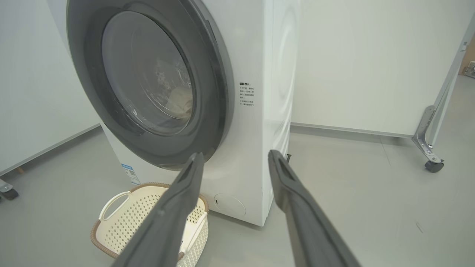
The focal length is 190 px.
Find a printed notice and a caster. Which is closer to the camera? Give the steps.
Printed notice: at (246, 90), depth ≈ 35.8 cm
Caster: at (434, 167), depth ≈ 74.3 cm
Comparison: 35.8 < 74.3
Closer: printed notice
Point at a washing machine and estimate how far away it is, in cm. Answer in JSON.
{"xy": [215, 113], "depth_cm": 36.8}
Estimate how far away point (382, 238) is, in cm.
54.4
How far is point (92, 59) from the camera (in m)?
0.48
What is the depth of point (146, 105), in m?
0.58
